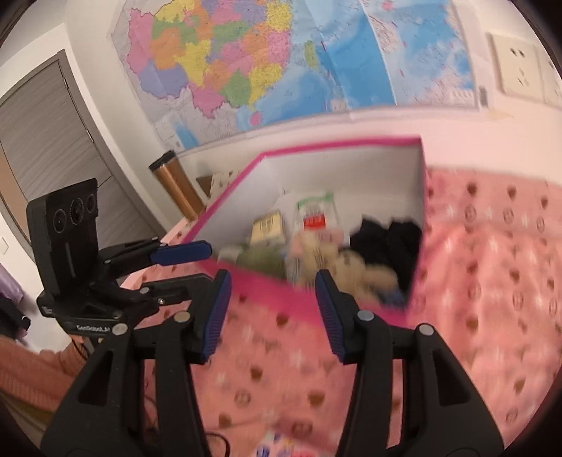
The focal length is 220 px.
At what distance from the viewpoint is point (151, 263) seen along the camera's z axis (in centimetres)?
17.7

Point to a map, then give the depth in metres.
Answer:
[281,53], 0.269 metres

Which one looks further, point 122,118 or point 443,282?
point 122,118

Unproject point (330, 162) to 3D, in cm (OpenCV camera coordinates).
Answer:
(9.3, -9.6, 33.6)

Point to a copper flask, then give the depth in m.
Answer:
[176,186], 0.509 m

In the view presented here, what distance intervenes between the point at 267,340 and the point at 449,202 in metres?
0.32

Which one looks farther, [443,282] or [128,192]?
[128,192]

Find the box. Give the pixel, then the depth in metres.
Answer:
(351, 176), 0.333 metres

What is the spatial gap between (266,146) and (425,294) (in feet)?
1.30

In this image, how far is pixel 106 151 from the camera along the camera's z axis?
1.05m

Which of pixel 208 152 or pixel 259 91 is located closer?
pixel 259 91

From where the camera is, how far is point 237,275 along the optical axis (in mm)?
212

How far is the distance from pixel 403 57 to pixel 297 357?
38.9 centimetres

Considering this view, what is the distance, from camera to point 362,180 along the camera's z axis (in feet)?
1.07

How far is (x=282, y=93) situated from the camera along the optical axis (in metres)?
0.33

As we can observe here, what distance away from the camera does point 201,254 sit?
183 mm

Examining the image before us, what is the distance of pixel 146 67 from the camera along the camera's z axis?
44.7cm

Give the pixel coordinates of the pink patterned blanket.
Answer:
(492, 281)

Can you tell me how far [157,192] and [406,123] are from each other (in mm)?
1327

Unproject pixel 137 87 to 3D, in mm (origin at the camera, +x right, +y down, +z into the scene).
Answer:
(-480, -473, 543)

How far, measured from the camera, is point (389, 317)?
11.2 cm

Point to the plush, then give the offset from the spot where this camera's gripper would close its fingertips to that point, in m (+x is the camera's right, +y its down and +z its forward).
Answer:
(351,264), offset (0.073, 0.003, 0.062)
